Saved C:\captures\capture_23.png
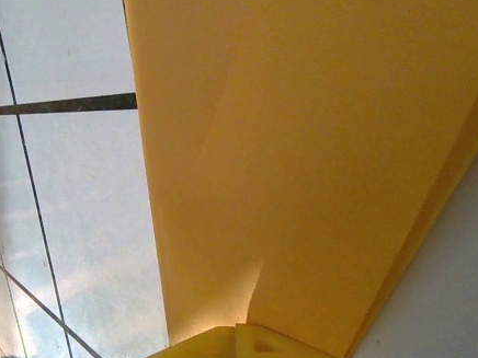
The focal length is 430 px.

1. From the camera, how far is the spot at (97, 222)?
Roughly 139 millimeters from the viewpoint.
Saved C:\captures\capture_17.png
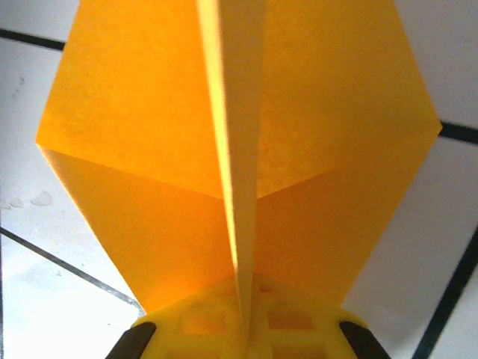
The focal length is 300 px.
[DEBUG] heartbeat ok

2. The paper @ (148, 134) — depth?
Maybe 60 millimeters.
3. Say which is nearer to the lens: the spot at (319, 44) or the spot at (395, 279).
The spot at (319, 44) is closest.
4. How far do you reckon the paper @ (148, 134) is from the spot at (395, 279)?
80 millimeters or so.
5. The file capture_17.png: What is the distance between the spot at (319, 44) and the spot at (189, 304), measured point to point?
It's about 68 millimeters.
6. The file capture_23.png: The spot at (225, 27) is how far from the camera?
Roughly 75 millimeters.
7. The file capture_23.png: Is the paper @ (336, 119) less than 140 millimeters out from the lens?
Yes
